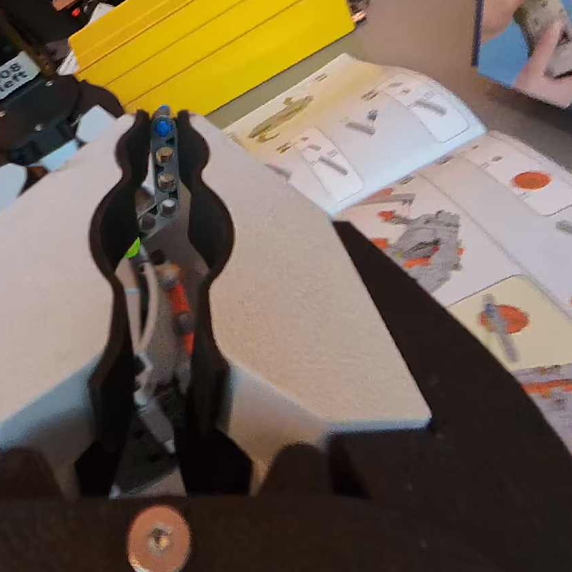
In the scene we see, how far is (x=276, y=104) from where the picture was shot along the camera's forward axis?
0.427 metres

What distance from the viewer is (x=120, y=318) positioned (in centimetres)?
7.7

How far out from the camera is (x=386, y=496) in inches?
2.64

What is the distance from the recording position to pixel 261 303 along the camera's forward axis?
0.083 metres

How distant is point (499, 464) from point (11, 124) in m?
0.353

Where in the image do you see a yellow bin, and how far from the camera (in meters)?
(222, 25), 0.426 meters

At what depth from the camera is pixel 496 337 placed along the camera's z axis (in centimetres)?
22.2

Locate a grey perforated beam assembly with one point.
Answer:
(165,180)

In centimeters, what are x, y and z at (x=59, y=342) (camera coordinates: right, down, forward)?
(-3.1, 0.7, 7.2)

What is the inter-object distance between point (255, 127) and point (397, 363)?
359 millimetres

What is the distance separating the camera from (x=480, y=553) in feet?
0.213

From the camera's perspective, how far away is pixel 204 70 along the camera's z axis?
450 millimetres

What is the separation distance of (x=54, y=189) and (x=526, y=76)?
244mm

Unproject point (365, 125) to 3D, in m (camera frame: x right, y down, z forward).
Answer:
(0.044, -0.093, 0.314)

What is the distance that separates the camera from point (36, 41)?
203.5cm
